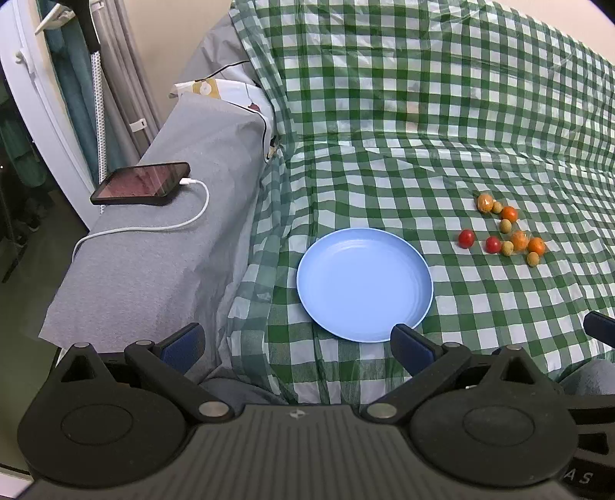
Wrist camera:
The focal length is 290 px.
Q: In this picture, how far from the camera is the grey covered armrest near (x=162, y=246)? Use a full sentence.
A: From the lens, the grey covered armrest near (x=162, y=246) is about 30.3 cm away.
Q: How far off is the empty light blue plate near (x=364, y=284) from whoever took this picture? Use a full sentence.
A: The image puts the empty light blue plate near (x=364, y=284) at a depth of 41.9 cm.
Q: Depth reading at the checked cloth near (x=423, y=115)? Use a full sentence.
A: The image puts the checked cloth near (x=423, y=115) at a depth of 63.1 cm.
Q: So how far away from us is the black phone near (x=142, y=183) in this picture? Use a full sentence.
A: From the viewpoint of this photo, the black phone near (x=142, y=183) is 34.3 cm away.
